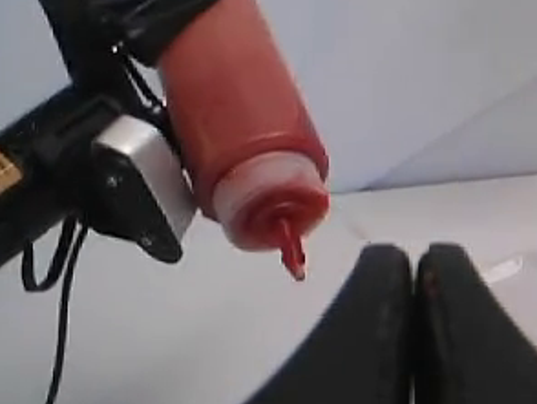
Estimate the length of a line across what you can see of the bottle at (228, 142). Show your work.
True size ≈ 6.4 cm
Endpoints: (183, 163), (305, 109)
Apparent size = √((305 − 183)² + (163 − 109)²) = 133 px
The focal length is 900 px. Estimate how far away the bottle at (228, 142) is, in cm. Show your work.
Depth = focal length × true size ÷ apparent size = 900 × 6.4 ÷ 133 = 43.3 cm
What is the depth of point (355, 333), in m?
0.090
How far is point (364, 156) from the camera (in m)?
0.878
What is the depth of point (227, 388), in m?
0.639
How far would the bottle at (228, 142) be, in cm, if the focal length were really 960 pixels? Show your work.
Depth = focal length × true size ÷ apparent size = 960 × 6.4 ÷ 133 = 46.2 cm
